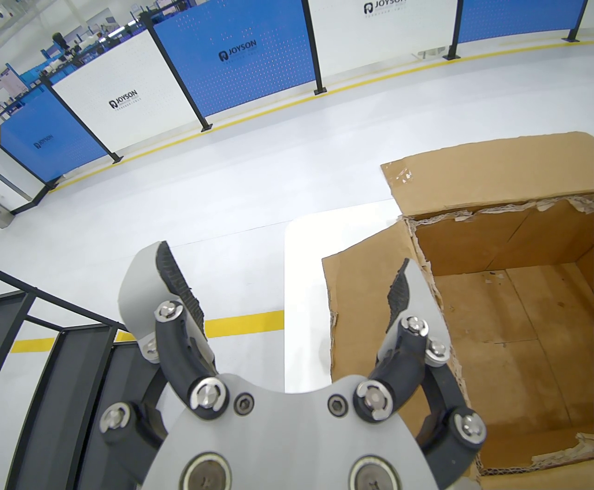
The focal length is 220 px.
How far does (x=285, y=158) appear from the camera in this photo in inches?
74.53

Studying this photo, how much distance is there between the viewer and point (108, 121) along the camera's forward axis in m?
2.542

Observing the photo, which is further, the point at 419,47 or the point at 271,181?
the point at 419,47

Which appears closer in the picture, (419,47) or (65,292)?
(65,292)

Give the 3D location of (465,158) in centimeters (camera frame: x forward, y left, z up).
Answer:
(28.7, -23.9, 12.3)

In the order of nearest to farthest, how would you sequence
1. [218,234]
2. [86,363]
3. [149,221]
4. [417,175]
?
[417,175] → [86,363] → [218,234] → [149,221]

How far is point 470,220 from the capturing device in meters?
0.261

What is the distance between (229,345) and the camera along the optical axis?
3.674 ft

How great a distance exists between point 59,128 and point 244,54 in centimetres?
250.9

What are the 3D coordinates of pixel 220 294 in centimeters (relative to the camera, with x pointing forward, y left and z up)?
(129.6, 39.1, -25.5)

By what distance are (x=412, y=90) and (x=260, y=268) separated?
7.368 feet

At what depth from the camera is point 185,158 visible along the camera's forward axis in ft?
7.794

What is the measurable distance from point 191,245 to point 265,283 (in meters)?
0.689

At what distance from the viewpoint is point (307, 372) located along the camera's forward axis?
334 mm

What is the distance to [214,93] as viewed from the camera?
7.855ft

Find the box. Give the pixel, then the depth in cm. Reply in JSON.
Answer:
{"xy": [487, 186], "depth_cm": 25.4}

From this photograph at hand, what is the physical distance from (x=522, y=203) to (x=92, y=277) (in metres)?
2.330

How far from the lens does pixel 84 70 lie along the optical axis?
82.64 inches
